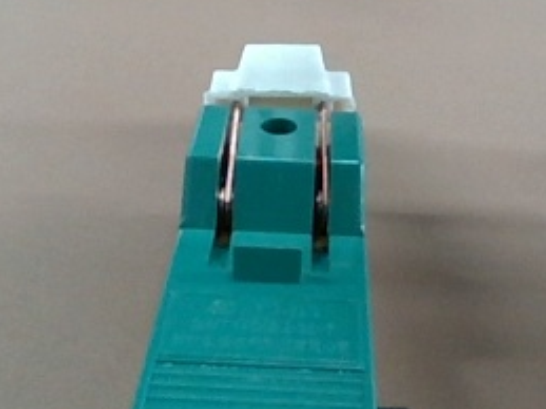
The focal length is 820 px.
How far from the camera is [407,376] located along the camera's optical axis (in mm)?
191

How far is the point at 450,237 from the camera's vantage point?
0.784ft

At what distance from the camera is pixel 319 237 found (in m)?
0.180

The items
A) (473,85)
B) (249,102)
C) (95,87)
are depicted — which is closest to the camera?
(249,102)

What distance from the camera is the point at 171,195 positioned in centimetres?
25.0

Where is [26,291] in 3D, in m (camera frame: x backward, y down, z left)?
(-0.208, 0.022, 0.061)

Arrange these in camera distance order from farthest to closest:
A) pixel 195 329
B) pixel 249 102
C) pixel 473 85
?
pixel 473 85
pixel 249 102
pixel 195 329

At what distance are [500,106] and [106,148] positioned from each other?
0.154 m

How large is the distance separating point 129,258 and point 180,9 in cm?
19.3

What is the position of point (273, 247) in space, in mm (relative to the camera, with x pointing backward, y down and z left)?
(-167, 9, 0)

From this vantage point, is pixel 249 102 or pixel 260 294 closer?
pixel 260 294

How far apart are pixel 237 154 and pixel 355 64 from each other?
176 millimetres

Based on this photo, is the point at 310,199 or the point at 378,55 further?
the point at 378,55

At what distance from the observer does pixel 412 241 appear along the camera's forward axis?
0.777ft

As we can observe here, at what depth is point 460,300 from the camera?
0.215m

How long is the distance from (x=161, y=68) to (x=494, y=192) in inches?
5.59

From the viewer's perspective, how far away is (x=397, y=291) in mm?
217

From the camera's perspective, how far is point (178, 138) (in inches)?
11.00

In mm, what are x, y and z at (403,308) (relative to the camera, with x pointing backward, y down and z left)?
(-211, 27, -34)

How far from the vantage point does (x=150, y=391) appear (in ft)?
0.464

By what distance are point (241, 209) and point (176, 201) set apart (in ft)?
0.235

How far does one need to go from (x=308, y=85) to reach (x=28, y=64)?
15.8cm

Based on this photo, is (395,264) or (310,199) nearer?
(310,199)
